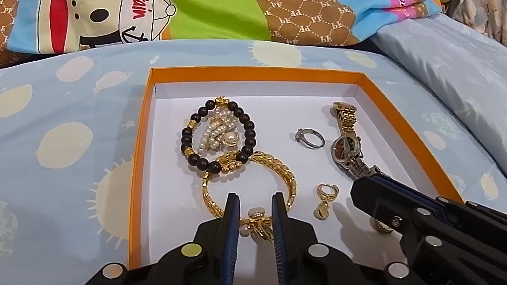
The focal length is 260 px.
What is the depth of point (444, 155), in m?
0.221
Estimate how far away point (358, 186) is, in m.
0.138
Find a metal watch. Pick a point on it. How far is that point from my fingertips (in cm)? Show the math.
Where the fingertips would meet: at (254, 200), depth ≈ 13.1 cm
Metal watch: at (346, 148), depth ≈ 19.4 cm
Forward = object depth - fingertip depth = 19.4 - 13.1 = 6.3 cm
Right of the fingertips ≈ 7.1 cm
Down from the fingertips ≈ -2.2 cm
Straight-line distance = √(forward² + right² + down²) = √(6.3² + 7.1² + (-2.2)²) = 9.7 cm
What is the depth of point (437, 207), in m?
0.104
